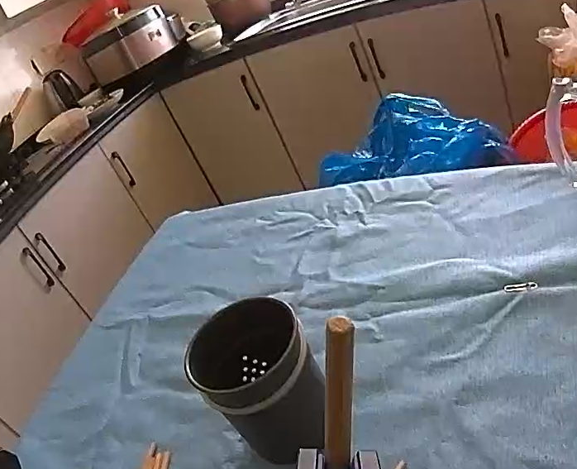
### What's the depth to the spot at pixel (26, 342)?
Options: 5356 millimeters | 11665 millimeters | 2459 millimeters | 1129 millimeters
1129 millimeters

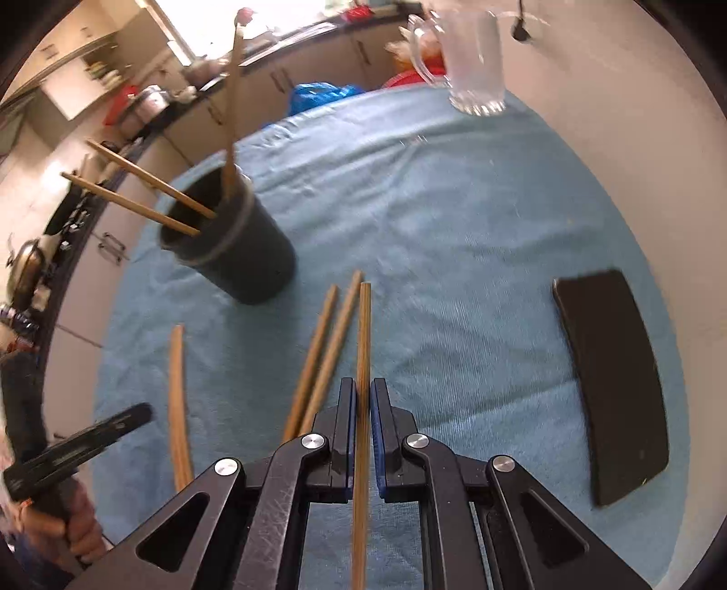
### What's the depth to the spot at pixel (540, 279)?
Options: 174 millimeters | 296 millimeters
174 millimeters

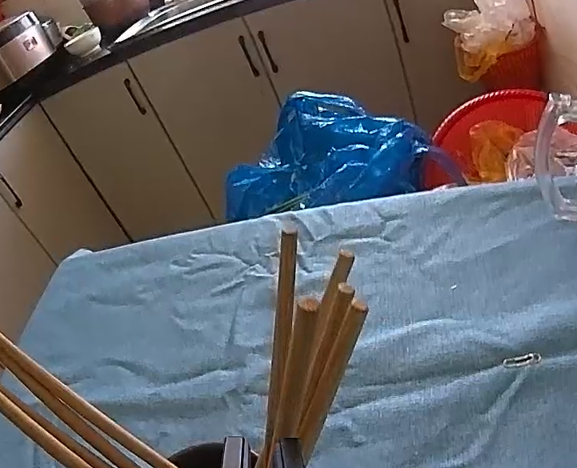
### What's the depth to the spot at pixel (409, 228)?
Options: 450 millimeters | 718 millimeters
450 millimeters

